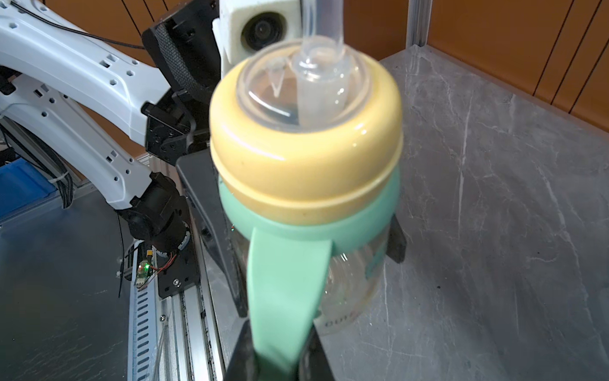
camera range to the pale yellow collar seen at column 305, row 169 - 7.0 cm
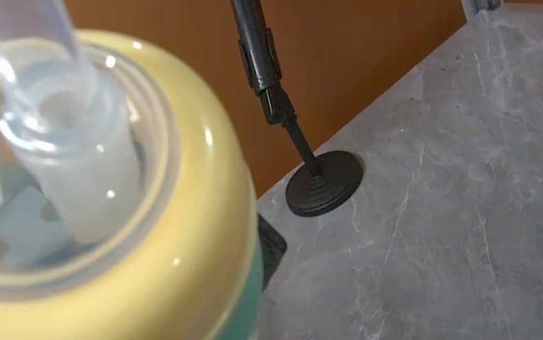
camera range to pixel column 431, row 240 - 50.8 cm
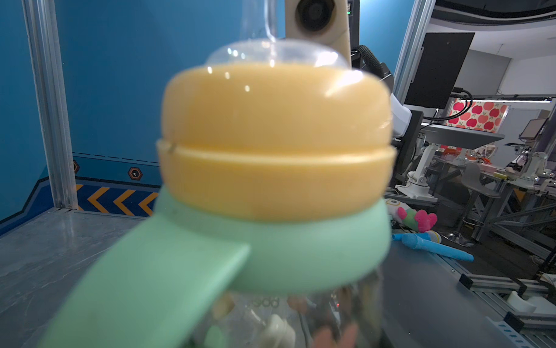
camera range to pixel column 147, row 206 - 67.6 cm
